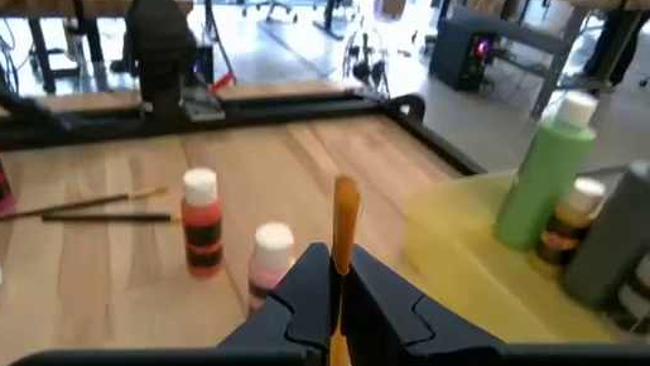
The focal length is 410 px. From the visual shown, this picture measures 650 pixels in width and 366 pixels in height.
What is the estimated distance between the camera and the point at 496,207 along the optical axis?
1.555 ft

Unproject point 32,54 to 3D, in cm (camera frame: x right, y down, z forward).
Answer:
(-161.6, -70.7, 218.8)

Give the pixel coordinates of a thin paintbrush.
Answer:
(345,217)

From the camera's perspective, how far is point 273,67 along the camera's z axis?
3.319m

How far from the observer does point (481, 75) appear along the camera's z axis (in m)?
3.411

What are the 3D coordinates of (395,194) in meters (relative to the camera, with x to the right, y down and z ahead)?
(0.087, 0.015, 0.517)

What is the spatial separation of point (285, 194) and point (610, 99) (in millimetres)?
4047

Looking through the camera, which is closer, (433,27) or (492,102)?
(492,102)

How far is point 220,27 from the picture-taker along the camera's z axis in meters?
4.200

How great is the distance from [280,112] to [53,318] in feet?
1.404

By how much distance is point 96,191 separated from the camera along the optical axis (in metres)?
0.452

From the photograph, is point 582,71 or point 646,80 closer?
point 582,71

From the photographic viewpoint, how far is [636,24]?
3.046 m

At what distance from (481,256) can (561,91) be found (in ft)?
10.709

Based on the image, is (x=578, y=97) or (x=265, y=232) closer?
(x=265, y=232)

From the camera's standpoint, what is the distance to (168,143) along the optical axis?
0.561 meters

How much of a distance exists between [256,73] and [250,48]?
2.117 ft

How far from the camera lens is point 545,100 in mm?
3085
